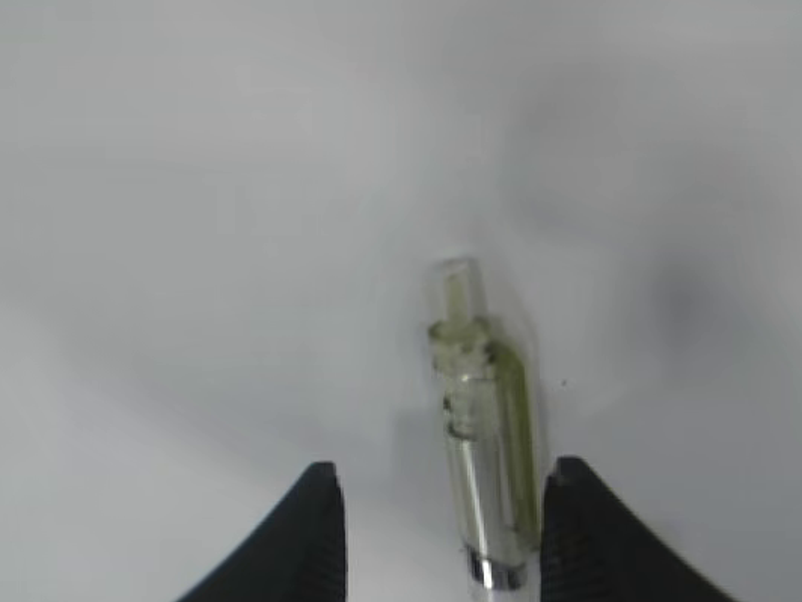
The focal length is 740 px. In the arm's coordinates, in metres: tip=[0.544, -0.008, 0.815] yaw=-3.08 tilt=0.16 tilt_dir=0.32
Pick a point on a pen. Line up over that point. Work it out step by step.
Pen: pixel (489, 536)
Spot straight below the gripper: (449, 438)
Error right in the image ~ 0.008 m
Error up in the image ~ -0.020 m
Image right, in the arm's axes = (cos(yaw), sin(yaw)) = (cos(-3.08), sin(-3.08)) = (-0.998, -0.062)
Image up, in the arm's axes = (-sin(yaw), cos(yaw)) = (0.062, -0.998)
Move = error right * image right + error up * image up = 0.008 * (-0.998, -0.062) + (-0.020) * (0.062, -0.998) = (-0.009, 0.019) m
New position = tip + move = (0.544, -0.008) + (-0.009, 0.019) = (0.535, 0.011) m
Length of the move = sqrt((-0.009)**2 + 0.019**2) = 0.021 m
Lined up to begin with (within 0.02 m)? 0.021 >= 0.02, so no
